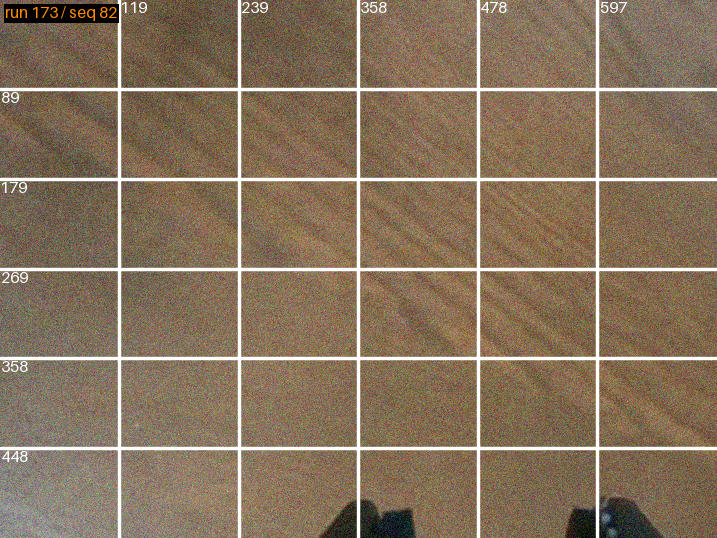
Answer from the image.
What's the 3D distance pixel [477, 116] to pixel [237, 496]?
22.2 centimeters
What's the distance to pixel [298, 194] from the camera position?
35.7 centimeters
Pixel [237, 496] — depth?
34.4 centimeters
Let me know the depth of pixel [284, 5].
35.5 centimeters
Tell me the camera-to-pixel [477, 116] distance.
40.5 centimeters
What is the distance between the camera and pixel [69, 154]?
31.5 centimeters
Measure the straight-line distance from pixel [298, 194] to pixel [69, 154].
9.3 centimeters
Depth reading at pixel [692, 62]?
48.9 centimeters
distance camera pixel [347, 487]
36.9 centimeters
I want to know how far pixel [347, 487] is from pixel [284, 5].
22.4 centimeters
